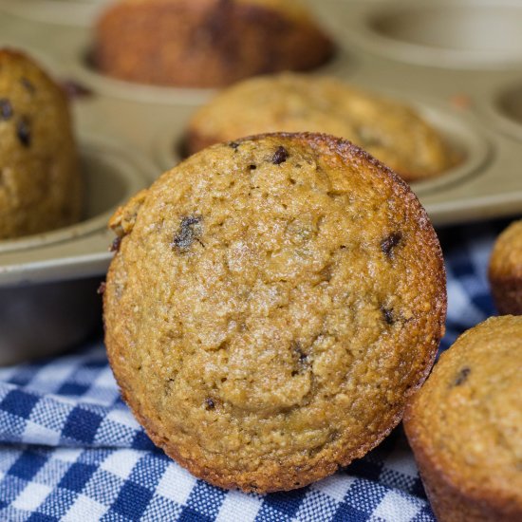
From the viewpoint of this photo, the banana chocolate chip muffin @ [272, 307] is 23 cm away.
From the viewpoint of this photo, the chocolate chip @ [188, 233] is 23 cm away.
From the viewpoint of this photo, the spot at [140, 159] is 34 cm away.
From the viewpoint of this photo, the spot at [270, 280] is 23 cm away.
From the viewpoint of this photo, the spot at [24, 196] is 29 cm away.
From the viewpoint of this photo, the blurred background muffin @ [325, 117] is 33 cm away.
